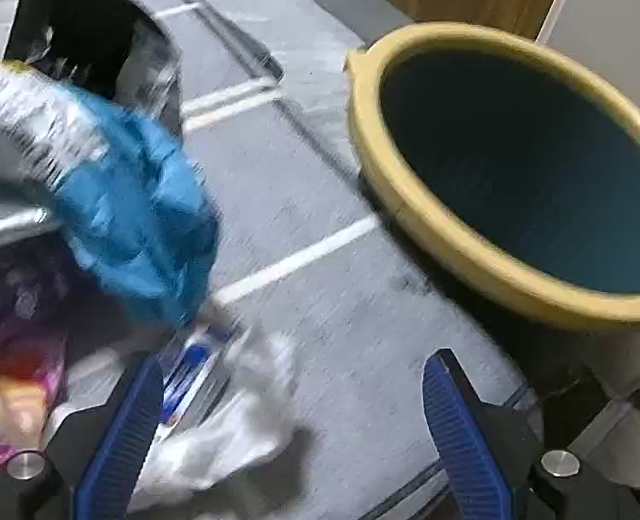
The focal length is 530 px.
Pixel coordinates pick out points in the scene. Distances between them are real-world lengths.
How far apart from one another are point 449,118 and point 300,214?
19.7cm

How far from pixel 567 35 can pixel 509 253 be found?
21.8 centimetres

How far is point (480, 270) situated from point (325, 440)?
0.100m

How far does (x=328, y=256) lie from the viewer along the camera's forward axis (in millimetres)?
256

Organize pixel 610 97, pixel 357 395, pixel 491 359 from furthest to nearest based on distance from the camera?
pixel 610 97, pixel 491 359, pixel 357 395

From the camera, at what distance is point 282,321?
23.1cm

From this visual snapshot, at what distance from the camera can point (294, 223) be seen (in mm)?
265

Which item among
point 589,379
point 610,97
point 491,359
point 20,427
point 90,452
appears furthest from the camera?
point 589,379

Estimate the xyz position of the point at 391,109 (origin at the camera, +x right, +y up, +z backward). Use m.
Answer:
(0.048, 0.100, -0.339)

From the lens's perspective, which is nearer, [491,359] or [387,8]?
[491,359]

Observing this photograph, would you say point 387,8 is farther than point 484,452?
Yes

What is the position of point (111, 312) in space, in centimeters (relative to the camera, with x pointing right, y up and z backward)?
(-9.1, -2.4, -21.8)

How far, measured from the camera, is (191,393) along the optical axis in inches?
7.57

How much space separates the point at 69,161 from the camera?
16.2cm

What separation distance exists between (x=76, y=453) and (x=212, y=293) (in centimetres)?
15.7

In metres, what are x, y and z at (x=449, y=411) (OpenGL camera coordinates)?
(0.027, -0.031, -0.102)

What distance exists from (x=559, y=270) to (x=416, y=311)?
0.273m

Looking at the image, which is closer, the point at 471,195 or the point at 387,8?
the point at 471,195

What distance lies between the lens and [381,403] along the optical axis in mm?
215

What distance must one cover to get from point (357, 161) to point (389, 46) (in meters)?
0.089

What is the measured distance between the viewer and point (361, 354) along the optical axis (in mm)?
227

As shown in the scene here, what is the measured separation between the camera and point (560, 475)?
0.073m

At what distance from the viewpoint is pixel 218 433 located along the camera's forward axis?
15.9 cm
